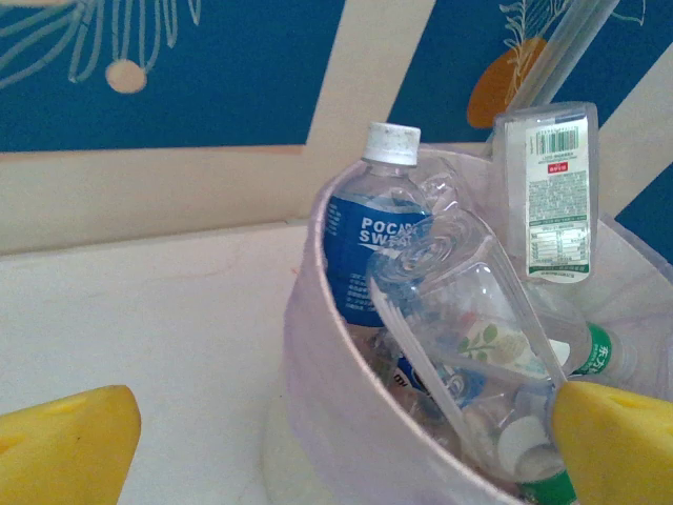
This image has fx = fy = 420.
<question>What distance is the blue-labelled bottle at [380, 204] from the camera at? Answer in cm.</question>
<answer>22.6 cm</answer>
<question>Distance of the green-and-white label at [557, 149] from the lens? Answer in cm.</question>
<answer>26.6 cm</answer>
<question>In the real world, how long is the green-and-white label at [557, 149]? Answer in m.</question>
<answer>0.110 m</answer>
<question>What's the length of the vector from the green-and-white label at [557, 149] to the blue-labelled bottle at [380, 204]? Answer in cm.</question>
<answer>13.2 cm</answer>
